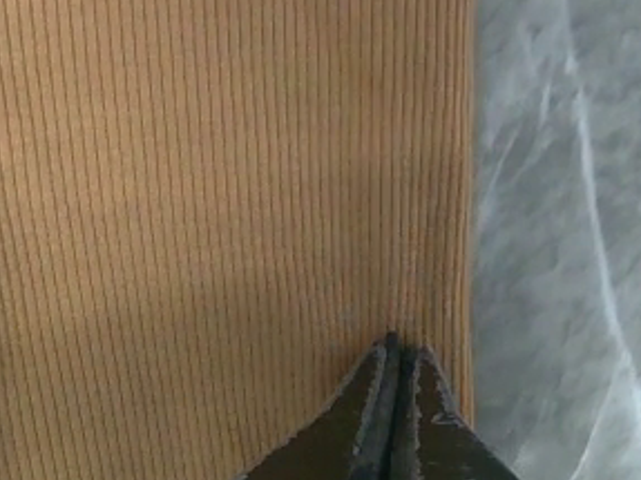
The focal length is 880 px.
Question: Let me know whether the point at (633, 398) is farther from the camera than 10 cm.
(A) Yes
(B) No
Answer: A

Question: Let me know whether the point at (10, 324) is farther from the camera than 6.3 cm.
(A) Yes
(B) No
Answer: A

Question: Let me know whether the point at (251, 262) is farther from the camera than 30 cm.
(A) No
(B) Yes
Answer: A

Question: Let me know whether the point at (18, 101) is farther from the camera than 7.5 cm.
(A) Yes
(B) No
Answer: A

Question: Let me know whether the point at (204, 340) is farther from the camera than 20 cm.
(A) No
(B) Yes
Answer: A

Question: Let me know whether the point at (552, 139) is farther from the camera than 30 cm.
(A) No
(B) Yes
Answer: A

